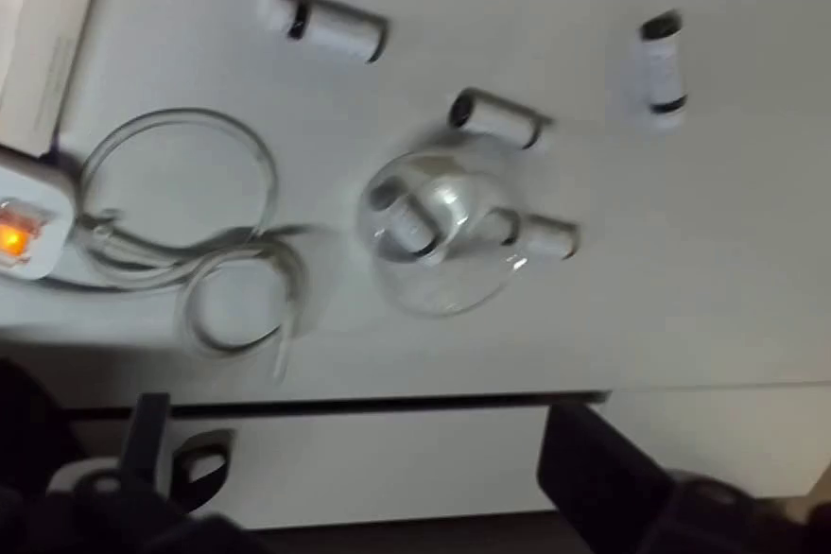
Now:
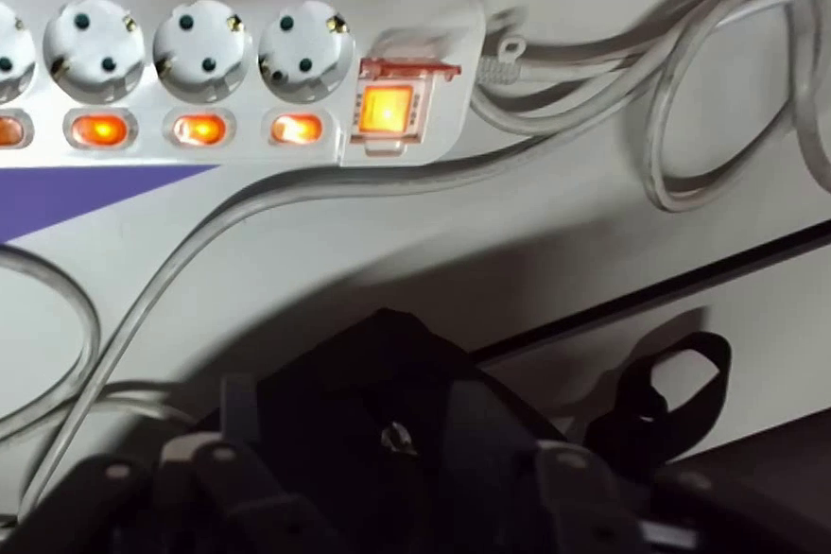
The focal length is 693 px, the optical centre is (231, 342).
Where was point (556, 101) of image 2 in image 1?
[133, 271]
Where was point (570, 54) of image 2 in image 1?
[143, 248]
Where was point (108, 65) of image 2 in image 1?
out of view
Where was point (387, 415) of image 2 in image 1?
out of view
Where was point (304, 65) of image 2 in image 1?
out of view
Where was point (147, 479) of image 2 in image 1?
on the gripper
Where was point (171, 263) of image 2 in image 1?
out of view
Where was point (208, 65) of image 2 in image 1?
out of view
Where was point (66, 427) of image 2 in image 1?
out of view
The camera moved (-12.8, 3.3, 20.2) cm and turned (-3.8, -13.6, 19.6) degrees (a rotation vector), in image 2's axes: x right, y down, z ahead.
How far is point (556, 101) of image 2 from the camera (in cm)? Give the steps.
Match in image 1: (133, 271)
Lens distortion: small
With the camera's turn undone = (133, 271) rotated by (3.8, 13.6, -19.6) degrees = (269, 235)
Shift in x = 269 - 556 = -287 px
Pixels from centre = 269 - 231 = 38 px
Depth = (focal length × move right - pixels from centre × move ahead) / shift = (693 × (-12.8) - 38 × 20.2) / (-287) = (-8870.4 - 767.6) / (-287) = -9638 / (-287) = 33.6 cm
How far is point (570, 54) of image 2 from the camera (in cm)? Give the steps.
Match in image 1: (143, 248)
Lens distortion: small
With the camera's turn undone = (143, 248) rotated by (3.8, 13.6, -19.6) degrees = (271, 209)
Shift in x = 271 - 570 = -299 px
Pixels from centre = 271 - 231 = 40 px
Depth = (focal length × move right - pixels from centre × move ahead) / shift = (693 × (-12.8) - 40 × 20.2) / (-299) = (-8870.4 - 808) / (-299) = -9678.4 / (-299) = 32.4 cm
